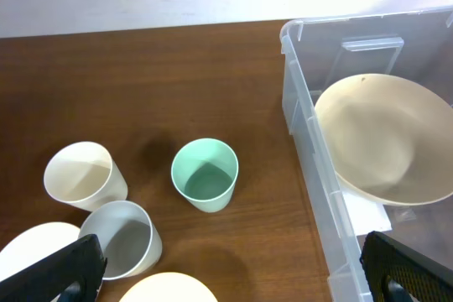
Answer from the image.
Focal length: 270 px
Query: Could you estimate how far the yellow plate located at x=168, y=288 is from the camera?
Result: ~306 mm
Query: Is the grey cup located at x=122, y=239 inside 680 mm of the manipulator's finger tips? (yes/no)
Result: Yes
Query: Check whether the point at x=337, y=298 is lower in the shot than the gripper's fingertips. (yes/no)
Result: Yes
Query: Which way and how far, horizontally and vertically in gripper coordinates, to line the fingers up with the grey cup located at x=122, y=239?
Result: Left by 143 mm, then down by 179 mm
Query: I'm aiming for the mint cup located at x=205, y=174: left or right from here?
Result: Left
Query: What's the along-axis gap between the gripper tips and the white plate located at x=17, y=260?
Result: ~157 mm
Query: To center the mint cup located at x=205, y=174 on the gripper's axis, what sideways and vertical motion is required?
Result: Left by 41 mm, then down by 126 mm
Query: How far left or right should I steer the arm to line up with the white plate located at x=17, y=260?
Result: Left by 256 mm
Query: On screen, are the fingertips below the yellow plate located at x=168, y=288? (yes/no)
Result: No
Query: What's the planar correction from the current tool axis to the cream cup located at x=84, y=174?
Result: Left by 201 mm, then down by 114 mm
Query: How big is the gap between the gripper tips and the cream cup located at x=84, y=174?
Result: ~333 mm
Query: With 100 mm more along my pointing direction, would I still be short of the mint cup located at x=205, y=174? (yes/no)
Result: Yes
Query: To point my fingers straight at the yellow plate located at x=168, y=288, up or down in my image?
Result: Down
